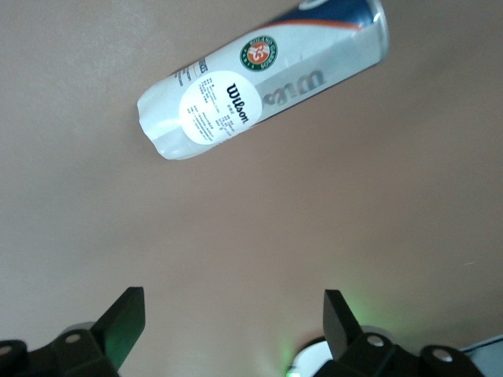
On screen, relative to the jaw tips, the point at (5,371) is lower.
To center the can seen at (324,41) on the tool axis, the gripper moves 63 mm right and 170 mm up.
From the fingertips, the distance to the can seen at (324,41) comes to 199 mm.
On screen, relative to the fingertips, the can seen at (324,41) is higher.
